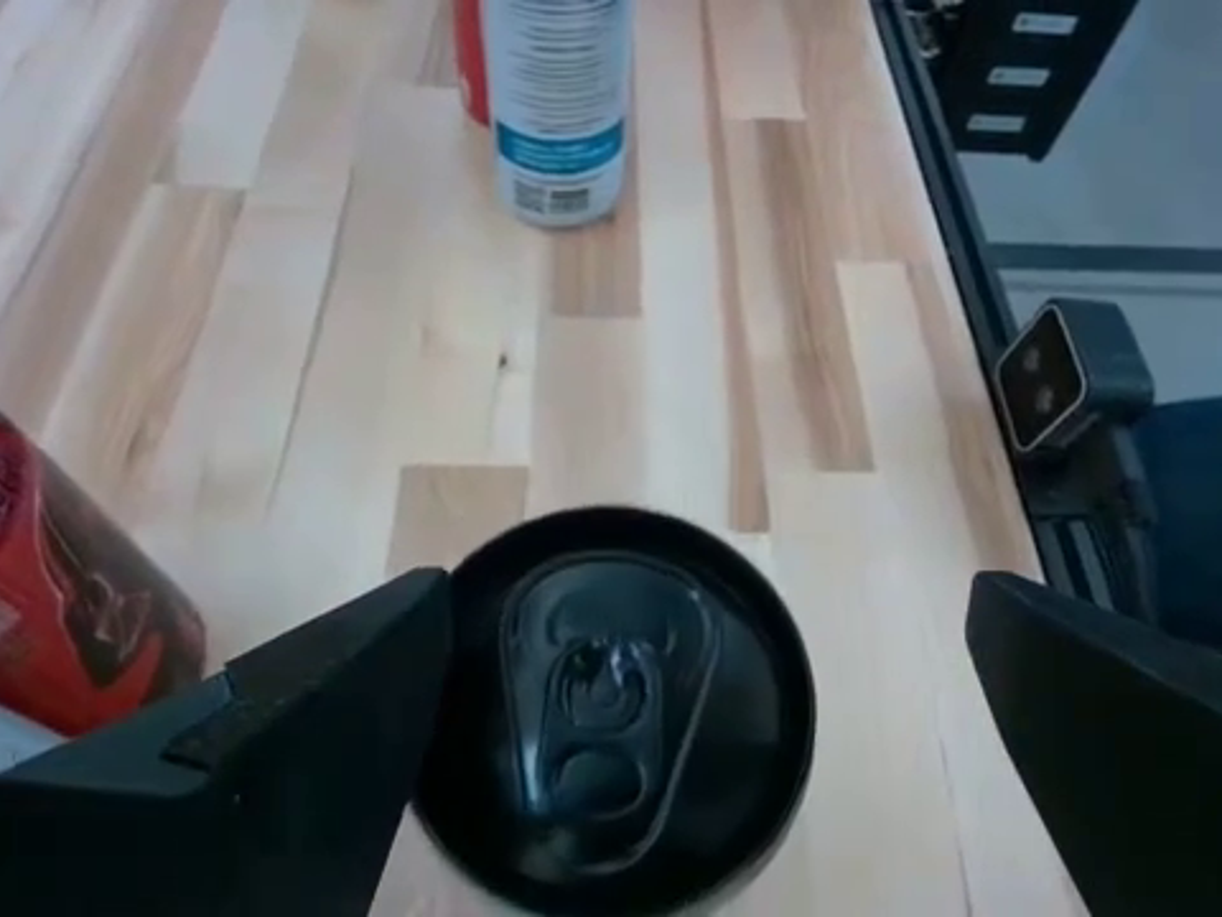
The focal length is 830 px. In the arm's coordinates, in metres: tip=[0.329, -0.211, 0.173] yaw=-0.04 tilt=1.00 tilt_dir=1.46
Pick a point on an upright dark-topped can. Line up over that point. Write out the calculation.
Upright dark-topped can: pixel (625, 706)
Spot straight below the gripper: (689, 666)
Error right in the picture ≈ -0.010 m
Error up in the picture ≈ -0.006 m
Picture right, in the arm's axes = (cos(yaw), sin(yaw)) = (cos(-0.04), sin(-0.04)) = (0.999, -0.040)
Picture up, in the arm's axes = (-sin(yaw), cos(yaw)) = (0.040, 0.999)
Move = error right · picture right + error up · picture up = -0.010 · (0.999, -0.040) + (-0.006) · (0.040, 0.999) = (-0.010, -0.006) m
New position = tip + move = (0.329, -0.211) + (-0.010, -0.006) = (0.319, -0.217) m
Distance to move = √((-0.010)² + (-0.006)²) = 0.012 m
Lined up before the move (within 0.02 m)? 0.012 < 0.02, so yes
